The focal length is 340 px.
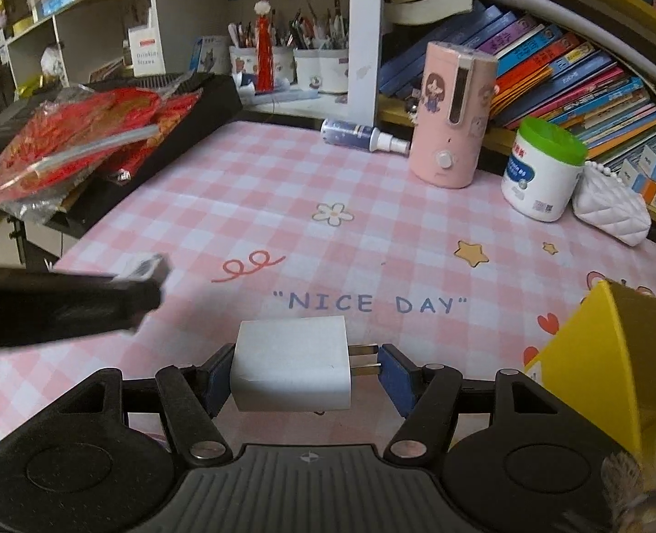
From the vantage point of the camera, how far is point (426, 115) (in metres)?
0.346

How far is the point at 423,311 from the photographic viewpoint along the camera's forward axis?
262 mm

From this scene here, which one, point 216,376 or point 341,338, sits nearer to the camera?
point 216,376

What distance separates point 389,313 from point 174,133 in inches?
14.11

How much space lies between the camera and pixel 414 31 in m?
0.415

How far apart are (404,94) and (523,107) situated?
0.189 meters

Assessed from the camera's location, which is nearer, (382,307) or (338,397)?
(338,397)

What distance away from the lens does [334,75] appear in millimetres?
570

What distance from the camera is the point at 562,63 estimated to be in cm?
34.6

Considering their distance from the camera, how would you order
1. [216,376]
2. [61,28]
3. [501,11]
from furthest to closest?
[61,28]
[501,11]
[216,376]

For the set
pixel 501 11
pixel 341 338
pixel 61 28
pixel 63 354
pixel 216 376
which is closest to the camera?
pixel 216 376

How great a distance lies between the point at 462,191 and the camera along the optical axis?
0.385 m

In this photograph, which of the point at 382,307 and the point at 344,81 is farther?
the point at 344,81

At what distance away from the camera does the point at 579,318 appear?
14.4cm

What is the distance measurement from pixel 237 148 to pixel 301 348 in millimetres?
385

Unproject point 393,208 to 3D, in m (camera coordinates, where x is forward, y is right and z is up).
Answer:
(0.353, 0.070, 0.060)

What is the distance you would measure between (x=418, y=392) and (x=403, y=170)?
0.359 metres

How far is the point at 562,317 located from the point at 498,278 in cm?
7.5

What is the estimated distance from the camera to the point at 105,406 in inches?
2.45

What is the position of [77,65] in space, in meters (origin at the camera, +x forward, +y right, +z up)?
(0.628, -0.675, 0.560)

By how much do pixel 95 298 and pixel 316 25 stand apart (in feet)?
2.153

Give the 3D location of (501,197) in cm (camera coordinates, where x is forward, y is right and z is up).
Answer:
(38.4, 21.7, 8.5)

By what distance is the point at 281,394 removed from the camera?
0.116 metres
